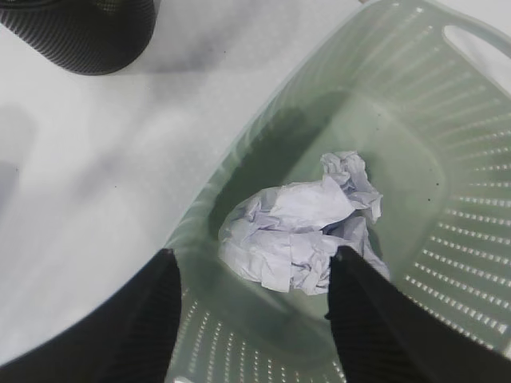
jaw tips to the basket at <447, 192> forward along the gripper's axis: 141 mm
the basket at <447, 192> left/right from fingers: 137 mm right
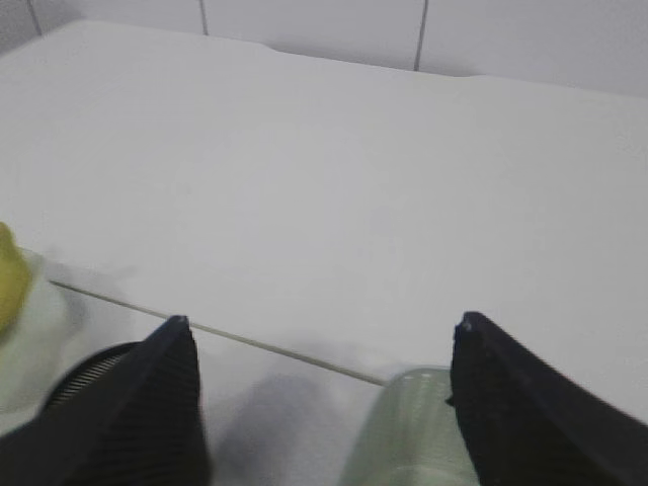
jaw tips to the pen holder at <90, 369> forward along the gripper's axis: 135 mm
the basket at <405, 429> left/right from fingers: 59 mm right
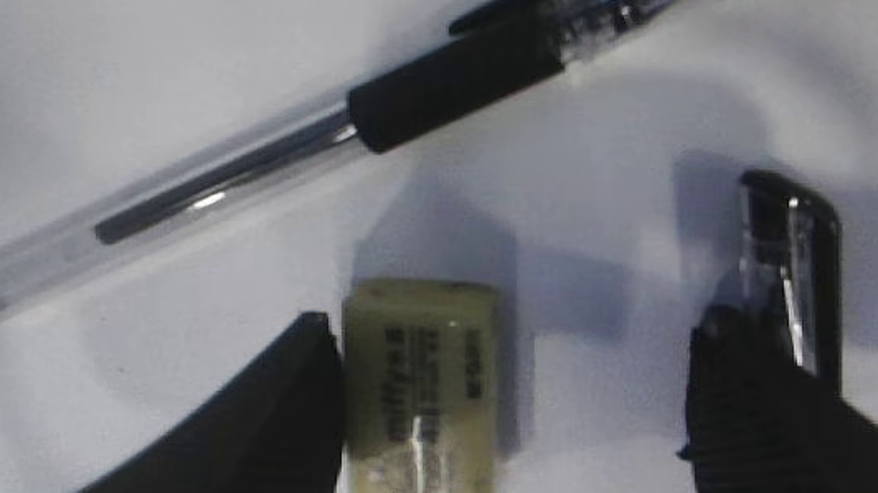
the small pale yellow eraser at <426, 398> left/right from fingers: 12 mm left
